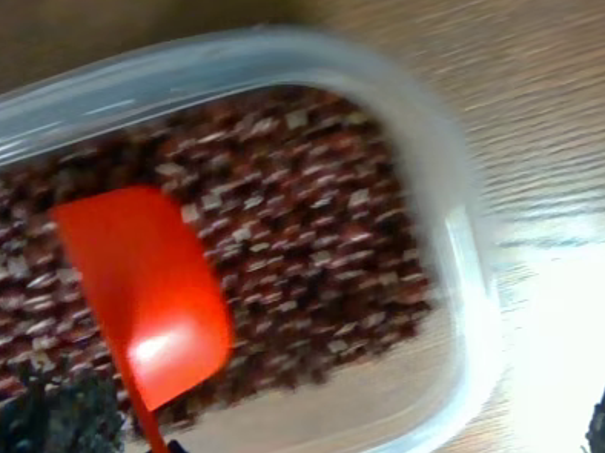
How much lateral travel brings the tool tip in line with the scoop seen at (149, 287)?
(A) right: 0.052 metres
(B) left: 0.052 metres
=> (B)
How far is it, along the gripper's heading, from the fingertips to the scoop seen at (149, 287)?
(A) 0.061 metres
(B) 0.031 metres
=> (B)
